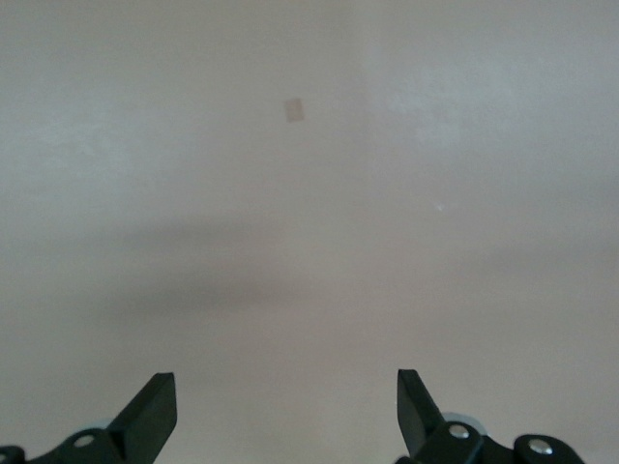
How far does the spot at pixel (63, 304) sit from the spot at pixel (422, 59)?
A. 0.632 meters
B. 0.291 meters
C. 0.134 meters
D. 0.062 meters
A
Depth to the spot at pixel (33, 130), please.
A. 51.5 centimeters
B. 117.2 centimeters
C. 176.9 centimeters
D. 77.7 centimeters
A
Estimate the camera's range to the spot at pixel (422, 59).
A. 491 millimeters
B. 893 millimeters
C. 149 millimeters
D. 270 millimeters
A
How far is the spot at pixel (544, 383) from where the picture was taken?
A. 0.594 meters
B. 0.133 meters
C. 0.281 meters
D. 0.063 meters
A
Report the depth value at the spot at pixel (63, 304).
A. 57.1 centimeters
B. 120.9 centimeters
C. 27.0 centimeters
A
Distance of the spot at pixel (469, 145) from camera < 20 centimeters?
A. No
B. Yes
A
